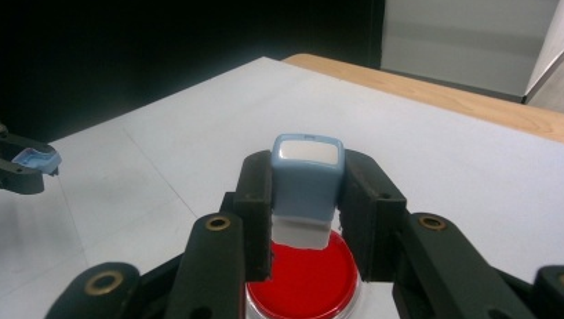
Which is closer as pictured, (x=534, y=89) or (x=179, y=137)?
(x=179, y=137)

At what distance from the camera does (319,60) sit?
587mm

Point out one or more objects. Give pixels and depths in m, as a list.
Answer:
- light blue stamp (305, 182): 0.092 m
- red dish (301, 286): 0.193 m

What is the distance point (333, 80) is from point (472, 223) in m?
0.295

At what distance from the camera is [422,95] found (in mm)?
424

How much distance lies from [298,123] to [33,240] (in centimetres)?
29.7

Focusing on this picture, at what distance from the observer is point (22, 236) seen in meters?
0.280

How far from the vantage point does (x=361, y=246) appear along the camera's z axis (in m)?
0.078

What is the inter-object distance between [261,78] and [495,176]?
0.363 meters

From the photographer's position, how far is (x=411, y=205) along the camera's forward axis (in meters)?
0.249

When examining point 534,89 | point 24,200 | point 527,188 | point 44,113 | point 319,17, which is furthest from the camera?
point 534,89

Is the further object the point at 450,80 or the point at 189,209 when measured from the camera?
the point at 450,80

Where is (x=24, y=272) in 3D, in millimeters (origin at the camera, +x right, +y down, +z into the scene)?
(-215, 94, 247)

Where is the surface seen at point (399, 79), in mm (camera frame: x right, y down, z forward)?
(187, -128, 477)

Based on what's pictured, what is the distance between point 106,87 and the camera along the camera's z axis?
0.601m

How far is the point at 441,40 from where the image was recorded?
1.443 meters

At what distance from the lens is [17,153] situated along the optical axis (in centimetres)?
21.9

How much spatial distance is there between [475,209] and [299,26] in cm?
96.5
